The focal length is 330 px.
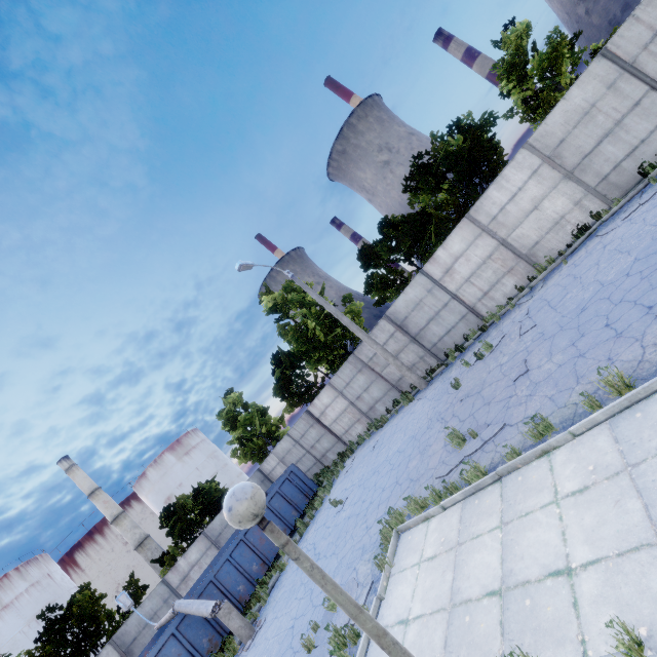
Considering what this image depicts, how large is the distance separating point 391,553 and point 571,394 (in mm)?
4949

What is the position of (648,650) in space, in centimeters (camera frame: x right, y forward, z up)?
(266, 273, -268)

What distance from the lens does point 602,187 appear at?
37.0 feet

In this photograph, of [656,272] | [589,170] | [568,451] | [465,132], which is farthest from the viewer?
[465,132]

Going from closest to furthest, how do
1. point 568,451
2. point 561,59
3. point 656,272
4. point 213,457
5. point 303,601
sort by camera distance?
point 568,451
point 656,272
point 303,601
point 561,59
point 213,457

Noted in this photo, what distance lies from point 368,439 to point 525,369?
11687mm

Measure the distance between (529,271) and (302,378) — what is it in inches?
689

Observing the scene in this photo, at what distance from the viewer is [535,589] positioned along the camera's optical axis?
3934mm

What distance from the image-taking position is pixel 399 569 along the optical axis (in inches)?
262

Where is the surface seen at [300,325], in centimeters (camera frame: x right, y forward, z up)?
(-180, 2092, 16)

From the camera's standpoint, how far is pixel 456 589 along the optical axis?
16.4ft

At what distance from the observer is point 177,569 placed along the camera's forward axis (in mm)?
19250

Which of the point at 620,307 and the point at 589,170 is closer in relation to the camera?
the point at 620,307

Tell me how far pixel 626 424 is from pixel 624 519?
56.6 inches

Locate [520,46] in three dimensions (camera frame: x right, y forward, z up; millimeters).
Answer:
(8221, 14031, 12036)

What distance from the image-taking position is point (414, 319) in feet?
52.4

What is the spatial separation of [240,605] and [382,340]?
518 inches

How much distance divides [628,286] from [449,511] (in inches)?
237

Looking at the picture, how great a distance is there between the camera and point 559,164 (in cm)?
1150

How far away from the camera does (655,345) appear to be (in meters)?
5.10

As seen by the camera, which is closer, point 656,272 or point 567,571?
point 567,571

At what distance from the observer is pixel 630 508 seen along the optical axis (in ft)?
12.0

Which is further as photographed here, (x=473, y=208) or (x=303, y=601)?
(x=473, y=208)
